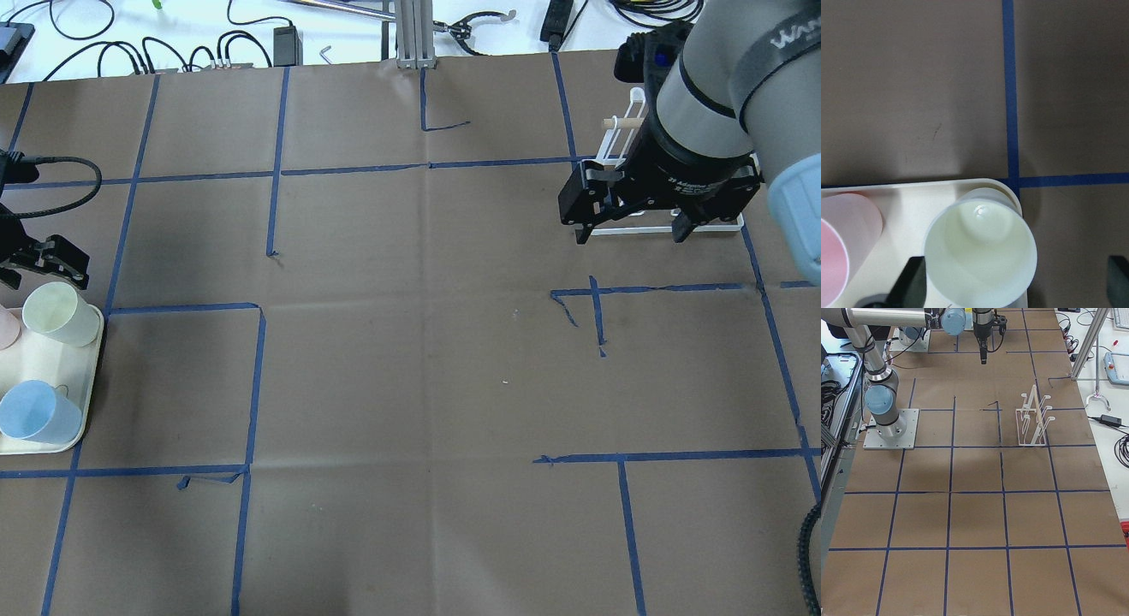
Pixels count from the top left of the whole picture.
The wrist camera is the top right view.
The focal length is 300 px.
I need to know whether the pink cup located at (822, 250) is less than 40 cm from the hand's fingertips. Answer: yes
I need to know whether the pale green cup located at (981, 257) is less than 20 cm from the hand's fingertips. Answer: yes
